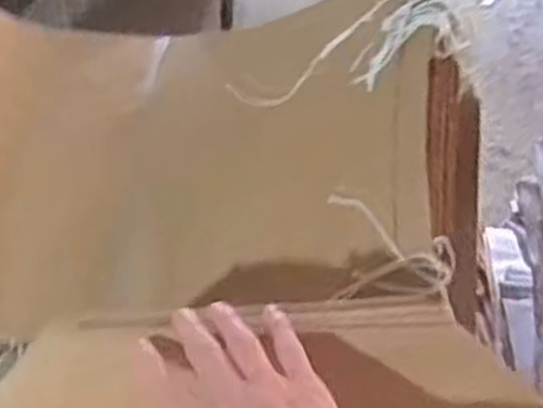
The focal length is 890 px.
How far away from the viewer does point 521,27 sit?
89.73 inches

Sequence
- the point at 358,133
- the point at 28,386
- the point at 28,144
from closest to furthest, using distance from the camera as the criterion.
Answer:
the point at 28,386, the point at 358,133, the point at 28,144

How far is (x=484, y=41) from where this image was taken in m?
2.244

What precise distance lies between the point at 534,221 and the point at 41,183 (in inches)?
21.17

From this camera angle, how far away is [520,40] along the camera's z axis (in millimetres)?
2249

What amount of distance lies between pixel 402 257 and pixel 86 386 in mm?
296

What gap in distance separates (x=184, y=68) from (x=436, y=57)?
272mm

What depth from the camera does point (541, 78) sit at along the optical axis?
221.6 centimetres

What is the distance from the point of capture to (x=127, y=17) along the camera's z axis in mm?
2213

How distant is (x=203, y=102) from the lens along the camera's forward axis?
3.063 feet

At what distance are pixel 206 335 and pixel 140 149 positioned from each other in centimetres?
41.7

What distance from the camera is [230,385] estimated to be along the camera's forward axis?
1.659 ft

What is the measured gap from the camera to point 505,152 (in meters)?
2.037

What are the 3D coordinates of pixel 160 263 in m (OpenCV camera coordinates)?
(-0.109, 0.058, 0.867)

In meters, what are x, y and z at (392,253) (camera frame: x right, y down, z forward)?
(0.099, 0.042, 0.754)

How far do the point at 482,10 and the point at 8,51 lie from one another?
160.6 centimetres

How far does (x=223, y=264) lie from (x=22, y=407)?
0.311m

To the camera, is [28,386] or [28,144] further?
[28,144]

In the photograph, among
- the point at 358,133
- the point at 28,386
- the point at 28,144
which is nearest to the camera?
the point at 28,386

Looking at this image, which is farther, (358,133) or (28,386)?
(358,133)

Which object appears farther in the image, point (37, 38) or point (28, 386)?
point (37, 38)

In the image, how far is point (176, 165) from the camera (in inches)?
35.80

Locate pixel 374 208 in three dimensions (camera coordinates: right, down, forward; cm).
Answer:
(8.7, 0.5, 77.5)
